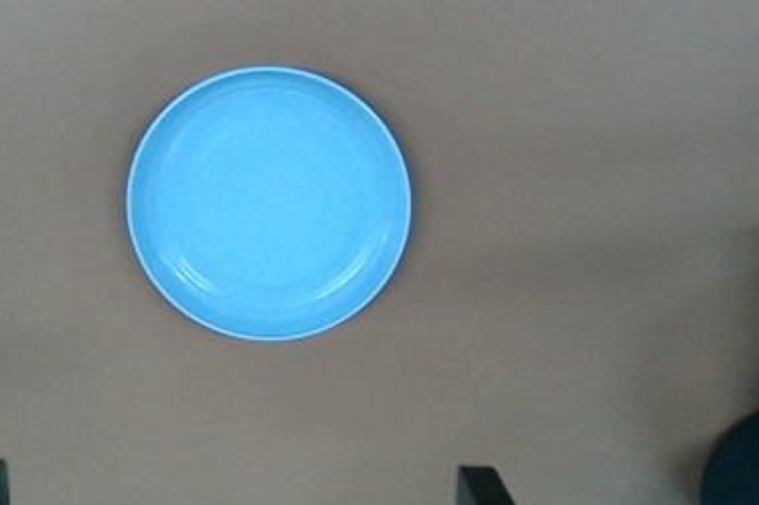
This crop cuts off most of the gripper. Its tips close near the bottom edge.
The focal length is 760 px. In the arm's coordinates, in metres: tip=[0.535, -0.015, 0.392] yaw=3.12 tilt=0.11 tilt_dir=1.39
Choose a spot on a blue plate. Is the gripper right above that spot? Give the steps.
Blue plate: pixel (268, 201)
Spot straight below the gripper: (278, 167)
Gap right in the picture ≈ -0.008 m
Gap up in the picture ≈ -0.024 m
Picture right, in the arm's axes = (cos(yaw), sin(yaw)) = (cos(3.12), sin(3.12)) = (-1.000, 0.022)
Picture up, in the arm's axes = (-sin(yaw), cos(yaw)) = (-0.022, -1.000)
Move = gap right * picture right + gap up * picture up = -0.008 * (-1.000, 0.022) + (-0.024) * (-0.022, -1.000) = (0.009, 0.024) m
Goal = tip + move = (0.535, -0.015) + (0.009, 0.024) = (0.544, 0.009) m
Distance to move = sqrt(0.009^2 + 0.024^2) = 0.026 m
Lined up (within 0.02 m)? 0.026 >= 0.02, so no
